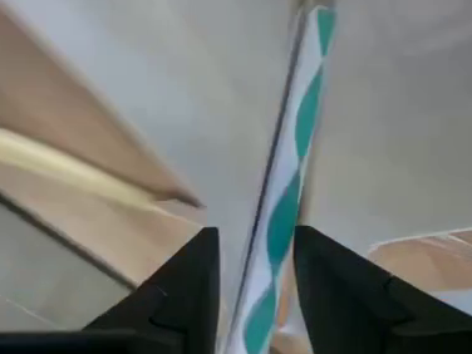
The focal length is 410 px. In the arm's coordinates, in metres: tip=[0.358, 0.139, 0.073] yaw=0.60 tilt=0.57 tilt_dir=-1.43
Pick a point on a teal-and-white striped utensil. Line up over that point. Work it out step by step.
Teal-and-white striped utensil: pixel (280, 181)
Going straight down, the gripper lands at: (265, 247)
Offset right in the picture ≈ 0.000 m
Offset up in the picture ≈ 0.014 m
Picture right, in the arm's axes = (cos(yaw), sin(yaw)) = (cos(0.60), sin(0.60)) = (0.825, 0.565)
Picture up, in the arm's axes = (-sin(yaw), cos(yaw)) = (-0.565, 0.825)
Move = offset right × picture right + offset up × picture up = 0.000 × (0.825, 0.565) + 0.014 × (-0.565, 0.825) = (-0.008, 0.012) m
Target = tip + move = (0.358, 0.139) + (-0.008, 0.012) = (0.350, 0.151) m
Distance to move = √((-0.008)² + 0.012²) = 0.014 m
Already lined up (within 0.02 m)? 0.014 < 0.02, so yes
